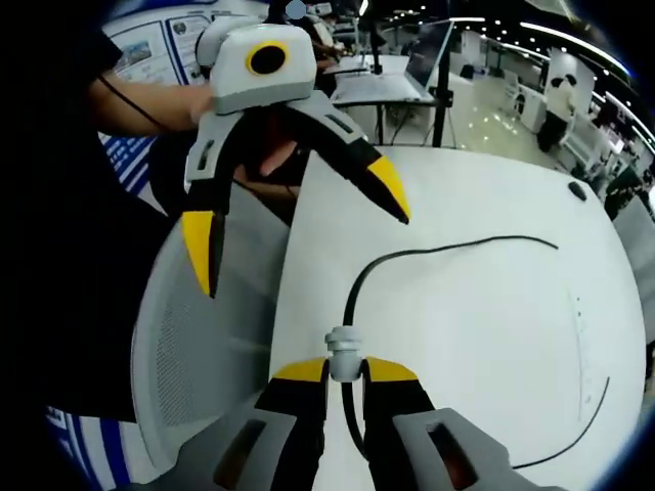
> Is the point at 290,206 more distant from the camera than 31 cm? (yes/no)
yes
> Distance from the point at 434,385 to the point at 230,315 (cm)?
30.5 cm
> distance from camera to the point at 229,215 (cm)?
30.7 cm
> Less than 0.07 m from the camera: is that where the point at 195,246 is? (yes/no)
no
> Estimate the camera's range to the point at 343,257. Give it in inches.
14.2 in
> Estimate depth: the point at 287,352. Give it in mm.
282 mm
